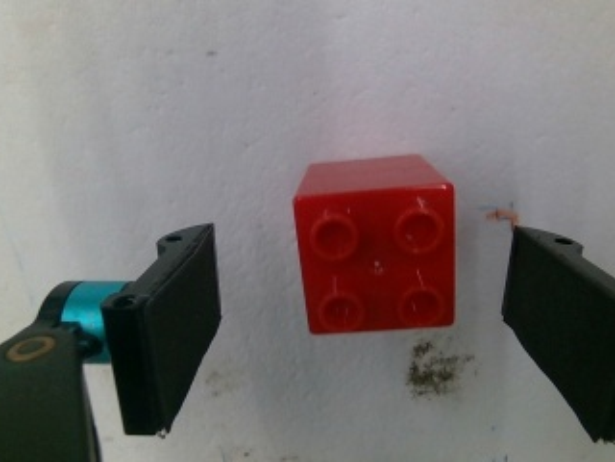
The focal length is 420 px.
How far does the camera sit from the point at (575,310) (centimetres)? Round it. 8cm
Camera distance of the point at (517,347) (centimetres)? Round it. 13cm
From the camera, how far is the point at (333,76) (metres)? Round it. 0.11m
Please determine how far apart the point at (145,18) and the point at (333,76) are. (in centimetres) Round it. 5cm
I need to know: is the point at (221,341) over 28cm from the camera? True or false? False
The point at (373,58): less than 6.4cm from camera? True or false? False
